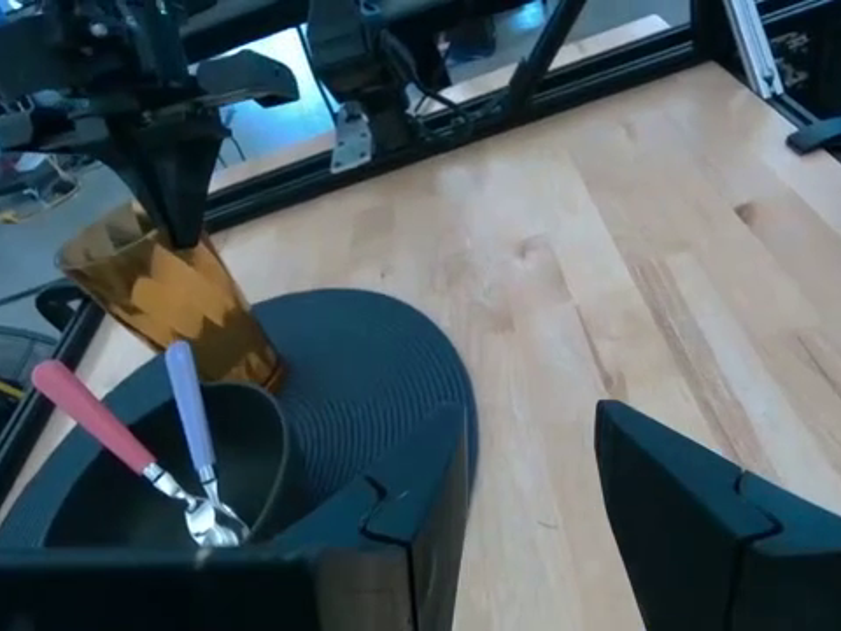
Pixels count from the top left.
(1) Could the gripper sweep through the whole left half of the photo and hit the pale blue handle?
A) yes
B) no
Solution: A
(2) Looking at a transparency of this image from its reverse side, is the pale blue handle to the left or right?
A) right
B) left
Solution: A
